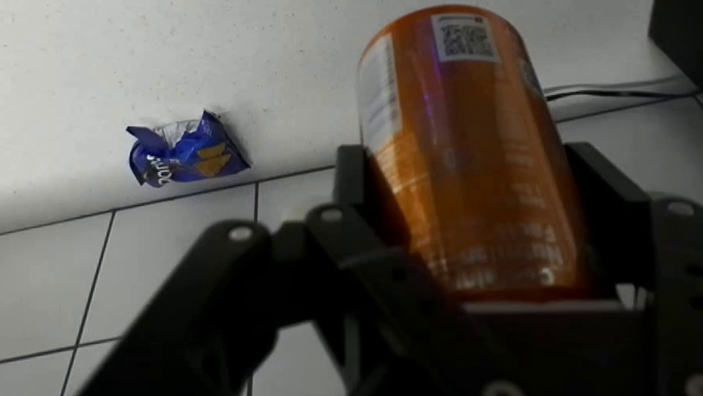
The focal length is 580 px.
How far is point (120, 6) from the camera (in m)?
0.607
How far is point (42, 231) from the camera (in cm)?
78.3
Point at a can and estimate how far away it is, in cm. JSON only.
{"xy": [461, 112], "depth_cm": 13.8}
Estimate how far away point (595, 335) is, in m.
0.090
